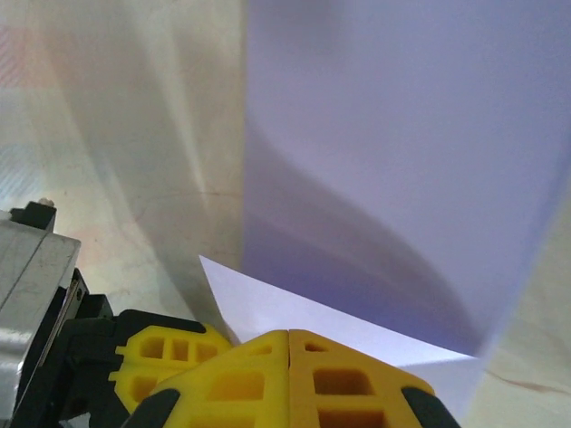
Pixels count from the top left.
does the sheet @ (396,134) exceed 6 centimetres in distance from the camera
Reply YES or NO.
YES
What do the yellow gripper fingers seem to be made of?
They seem to be made of plastic.
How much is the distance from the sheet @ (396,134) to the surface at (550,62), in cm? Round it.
3 centimetres
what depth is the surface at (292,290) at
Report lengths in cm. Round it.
14 centimetres
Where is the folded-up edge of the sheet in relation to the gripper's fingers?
The folded-up edge is at the tips of the yellow fingers, which seem to be holding it.
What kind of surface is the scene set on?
A pale beige tabletop or similar flat surface
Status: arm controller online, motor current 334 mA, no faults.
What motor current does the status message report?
The status message reports a motor current of 334 mA.
